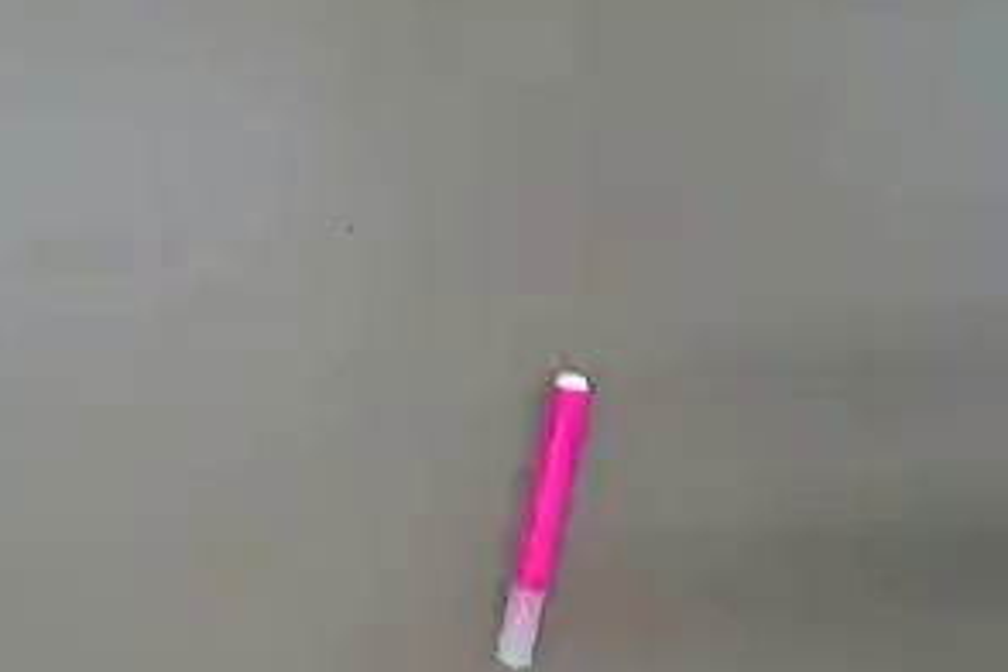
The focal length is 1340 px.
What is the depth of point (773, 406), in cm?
58.1
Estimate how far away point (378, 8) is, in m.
0.56
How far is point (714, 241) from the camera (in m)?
0.57
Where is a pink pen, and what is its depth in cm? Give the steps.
Pixel: (570, 392)
Opposite edges: (514, 667), (576, 372)
Size in pixels = sqrt((576 - 514)^2 + (667 - 372)^2) = 301 px
Actual size: about 13.5 cm
Depth = focal length * actual size / size in pixels = 1340 * 13.5 / 301 = 60.1 cm
